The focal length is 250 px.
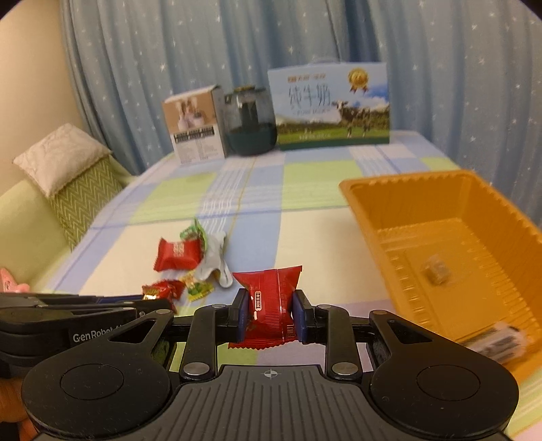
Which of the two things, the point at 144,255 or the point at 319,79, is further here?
the point at 319,79

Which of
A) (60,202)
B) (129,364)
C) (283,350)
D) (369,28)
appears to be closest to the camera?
(129,364)

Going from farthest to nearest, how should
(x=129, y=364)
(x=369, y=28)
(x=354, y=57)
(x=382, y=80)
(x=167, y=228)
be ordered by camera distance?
(x=354, y=57)
(x=369, y=28)
(x=382, y=80)
(x=167, y=228)
(x=129, y=364)

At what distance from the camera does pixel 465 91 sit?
49.9 centimetres

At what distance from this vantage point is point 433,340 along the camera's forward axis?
0.206ft

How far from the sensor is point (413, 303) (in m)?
0.215

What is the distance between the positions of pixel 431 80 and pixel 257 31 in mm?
579

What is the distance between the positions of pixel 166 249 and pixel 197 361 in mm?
270

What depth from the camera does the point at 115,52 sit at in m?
0.855

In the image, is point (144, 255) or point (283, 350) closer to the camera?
point (283, 350)

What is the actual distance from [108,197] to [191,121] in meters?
0.799

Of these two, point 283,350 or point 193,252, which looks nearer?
point 283,350

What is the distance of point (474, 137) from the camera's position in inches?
22.17

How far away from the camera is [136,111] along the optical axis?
1.062m

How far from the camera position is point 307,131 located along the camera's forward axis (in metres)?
0.558

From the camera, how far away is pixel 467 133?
1.883ft

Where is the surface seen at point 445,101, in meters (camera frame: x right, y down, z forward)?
(0.529, -0.400, 0.550)

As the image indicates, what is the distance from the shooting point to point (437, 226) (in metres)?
0.293

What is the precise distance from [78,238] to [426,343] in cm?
133.1

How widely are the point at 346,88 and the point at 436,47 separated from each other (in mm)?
375

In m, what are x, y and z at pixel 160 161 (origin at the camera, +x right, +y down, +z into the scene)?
(-0.344, -0.230, 0.722)

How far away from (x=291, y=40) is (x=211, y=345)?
0.921 m

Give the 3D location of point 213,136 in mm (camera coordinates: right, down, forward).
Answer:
(-141, -244, 589)
